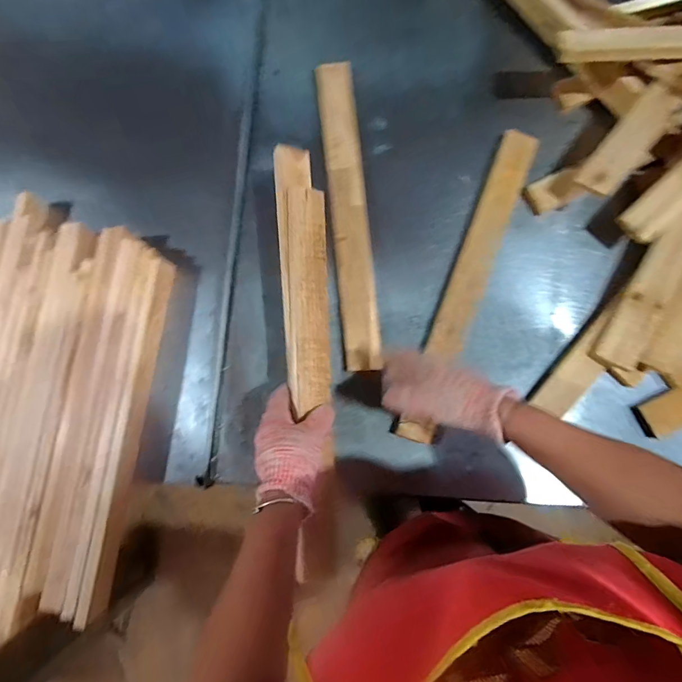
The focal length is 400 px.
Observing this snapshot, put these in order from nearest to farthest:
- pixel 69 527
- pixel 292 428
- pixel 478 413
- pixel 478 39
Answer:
pixel 478 413 < pixel 292 428 < pixel 69 527 < pixel 478 39

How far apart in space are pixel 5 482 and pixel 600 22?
3.590 ft

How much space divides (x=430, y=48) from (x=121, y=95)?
54.0 cm

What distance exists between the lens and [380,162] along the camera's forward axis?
0.655m

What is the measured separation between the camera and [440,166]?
0.657m

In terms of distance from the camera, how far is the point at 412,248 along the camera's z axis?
628 mm

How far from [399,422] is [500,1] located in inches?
29.01

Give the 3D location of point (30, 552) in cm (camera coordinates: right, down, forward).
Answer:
(-41.5, 28.3, 53.8)

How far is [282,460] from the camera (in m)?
0.447

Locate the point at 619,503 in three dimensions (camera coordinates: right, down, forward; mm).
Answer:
(246, 143, 356)

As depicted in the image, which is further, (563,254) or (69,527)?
(563,254)

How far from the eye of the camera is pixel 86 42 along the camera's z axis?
27.70 inches

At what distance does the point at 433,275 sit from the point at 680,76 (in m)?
0.450

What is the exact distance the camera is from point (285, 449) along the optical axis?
45.3 centimetres

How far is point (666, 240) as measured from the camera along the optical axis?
577 mm

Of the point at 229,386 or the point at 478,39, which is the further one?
the point at 478,39

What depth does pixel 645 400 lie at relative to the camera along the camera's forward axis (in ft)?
1.917

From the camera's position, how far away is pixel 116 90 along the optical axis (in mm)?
696

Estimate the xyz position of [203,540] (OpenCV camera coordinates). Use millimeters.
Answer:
(-437, 633, 1276)

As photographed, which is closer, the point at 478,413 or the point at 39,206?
the point at 478,413

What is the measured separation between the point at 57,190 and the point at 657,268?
0.939m

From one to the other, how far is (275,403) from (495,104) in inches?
23.37

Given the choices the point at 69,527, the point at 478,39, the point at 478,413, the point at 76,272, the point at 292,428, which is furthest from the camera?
the point at 478,39
